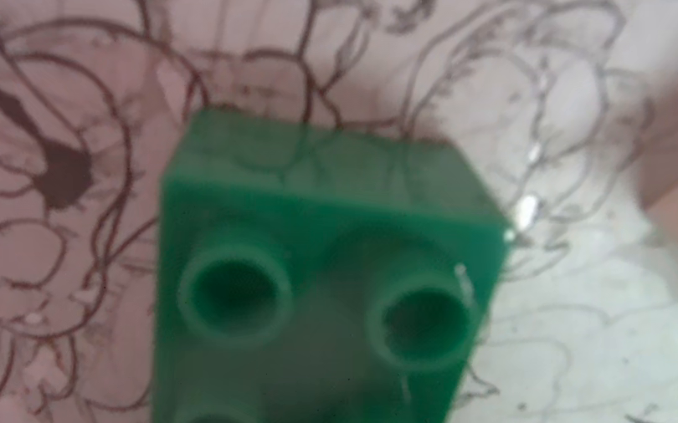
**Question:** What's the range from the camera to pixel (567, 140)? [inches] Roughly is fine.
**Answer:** Around 3in

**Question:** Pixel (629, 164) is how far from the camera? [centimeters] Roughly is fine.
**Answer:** Around 7cm

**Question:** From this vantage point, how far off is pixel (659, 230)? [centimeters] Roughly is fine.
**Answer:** Around 7cm

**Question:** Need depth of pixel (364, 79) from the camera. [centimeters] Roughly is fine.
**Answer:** Around 6cm

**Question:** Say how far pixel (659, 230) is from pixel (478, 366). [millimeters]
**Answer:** Around 28mm

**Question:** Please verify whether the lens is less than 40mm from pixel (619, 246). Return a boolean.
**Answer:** False

